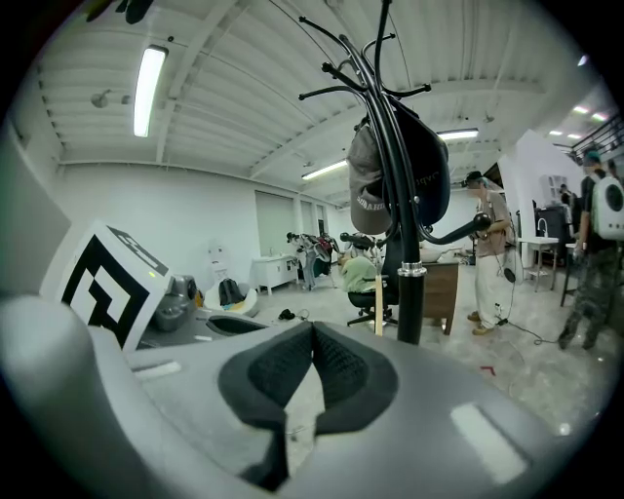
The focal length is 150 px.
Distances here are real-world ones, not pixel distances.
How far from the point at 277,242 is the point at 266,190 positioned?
4.745 feet

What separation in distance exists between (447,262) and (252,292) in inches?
110.19

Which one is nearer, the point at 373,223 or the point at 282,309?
the point at 373,223

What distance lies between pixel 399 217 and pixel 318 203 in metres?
5.377

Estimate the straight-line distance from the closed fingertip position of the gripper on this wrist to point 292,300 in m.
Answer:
2.862

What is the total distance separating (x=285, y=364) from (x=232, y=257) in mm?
3304

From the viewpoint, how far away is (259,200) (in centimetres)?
361.8

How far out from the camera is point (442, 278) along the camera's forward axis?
1098 millimetres

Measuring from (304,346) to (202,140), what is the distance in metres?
3.226

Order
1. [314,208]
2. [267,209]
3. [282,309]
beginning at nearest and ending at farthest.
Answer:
[282,309] < [267,209] < [314,208]

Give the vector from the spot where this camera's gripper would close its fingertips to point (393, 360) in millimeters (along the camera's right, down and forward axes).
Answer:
(44, -1, -53)

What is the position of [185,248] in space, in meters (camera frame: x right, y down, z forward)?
(-2.339, -0.011, 2.220)

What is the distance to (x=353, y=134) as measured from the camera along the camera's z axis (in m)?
2.304

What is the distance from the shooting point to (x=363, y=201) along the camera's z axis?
1.077 feet

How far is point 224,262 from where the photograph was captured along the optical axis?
2608mm

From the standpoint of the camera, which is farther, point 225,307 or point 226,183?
point 226,183

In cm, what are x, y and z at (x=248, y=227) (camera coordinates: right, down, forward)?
(-151.8, -49.4, 327.4)

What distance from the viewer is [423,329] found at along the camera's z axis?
1.275 metres

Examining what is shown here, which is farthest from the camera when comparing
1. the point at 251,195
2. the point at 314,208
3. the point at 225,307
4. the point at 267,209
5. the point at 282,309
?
the point at 314,208

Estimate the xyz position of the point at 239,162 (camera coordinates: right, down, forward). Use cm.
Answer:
(-161.6, -190.2, 277.6)

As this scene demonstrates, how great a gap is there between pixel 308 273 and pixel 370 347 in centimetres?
330.4

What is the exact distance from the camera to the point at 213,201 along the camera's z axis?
2.658 m

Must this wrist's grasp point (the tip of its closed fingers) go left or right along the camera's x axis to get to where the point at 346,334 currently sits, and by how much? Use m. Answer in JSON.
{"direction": "right", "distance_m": 0.028}

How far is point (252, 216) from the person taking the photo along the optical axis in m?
3.369

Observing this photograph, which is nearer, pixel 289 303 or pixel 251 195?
pixel 289 303

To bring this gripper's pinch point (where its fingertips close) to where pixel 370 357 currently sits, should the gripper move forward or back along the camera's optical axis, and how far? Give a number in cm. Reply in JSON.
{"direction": "back", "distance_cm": 4.7}

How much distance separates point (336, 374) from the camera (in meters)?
0.076
